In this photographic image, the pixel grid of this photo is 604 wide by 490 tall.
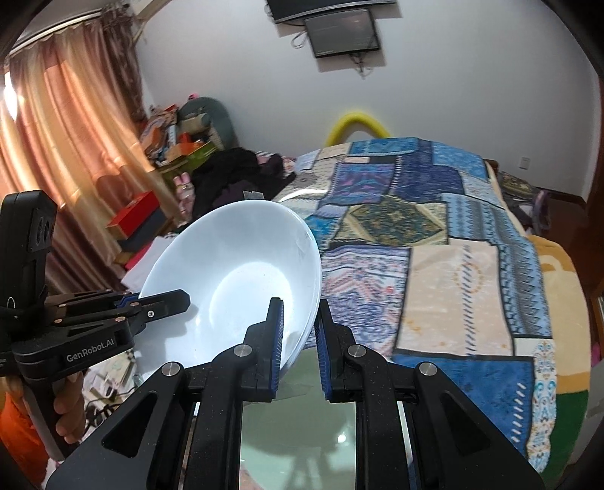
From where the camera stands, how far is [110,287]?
1326mm

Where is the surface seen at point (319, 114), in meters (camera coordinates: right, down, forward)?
(0.159, -0.902, 1.353)

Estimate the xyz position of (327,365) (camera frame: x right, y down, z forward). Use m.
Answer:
(0.011, 0.040, 0.074)

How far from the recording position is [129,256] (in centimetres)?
90.6

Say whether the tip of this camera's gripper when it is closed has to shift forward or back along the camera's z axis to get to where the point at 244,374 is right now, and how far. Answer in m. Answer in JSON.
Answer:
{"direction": "back", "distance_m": 0.061}

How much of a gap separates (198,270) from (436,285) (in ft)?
1.063

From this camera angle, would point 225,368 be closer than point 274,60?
Yes

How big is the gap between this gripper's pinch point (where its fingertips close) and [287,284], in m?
0.031

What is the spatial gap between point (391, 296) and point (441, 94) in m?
1.396

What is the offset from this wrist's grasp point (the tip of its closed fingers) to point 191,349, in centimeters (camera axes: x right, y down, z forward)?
(-7.9, 3.8, 2.3)

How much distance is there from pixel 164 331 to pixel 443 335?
307 mm

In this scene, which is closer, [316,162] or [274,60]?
[316,162]

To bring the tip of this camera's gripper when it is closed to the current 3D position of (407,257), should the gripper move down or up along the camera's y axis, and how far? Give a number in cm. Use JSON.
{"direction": "up", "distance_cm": 2.5}

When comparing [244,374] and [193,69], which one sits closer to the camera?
[244,374]

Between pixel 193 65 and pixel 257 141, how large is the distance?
2.872 ft

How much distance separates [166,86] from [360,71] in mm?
1594

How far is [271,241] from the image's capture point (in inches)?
6.41

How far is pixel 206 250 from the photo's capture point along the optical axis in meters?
0.179

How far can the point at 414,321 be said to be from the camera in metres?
0.270

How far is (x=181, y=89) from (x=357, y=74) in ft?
4.589

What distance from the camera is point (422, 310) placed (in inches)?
11.23

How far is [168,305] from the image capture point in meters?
0.154

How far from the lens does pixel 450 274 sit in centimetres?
31.2

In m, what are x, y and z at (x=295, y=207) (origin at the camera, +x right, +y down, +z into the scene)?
(0.000, -0.121, 0.656)

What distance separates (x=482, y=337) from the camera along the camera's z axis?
215 millimetres

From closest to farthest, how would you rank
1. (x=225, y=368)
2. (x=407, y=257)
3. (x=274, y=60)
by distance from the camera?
(x=225, y=368)
(x=407, y=257)
(x=274, y=60)

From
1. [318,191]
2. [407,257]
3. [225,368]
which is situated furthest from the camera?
[318,191]
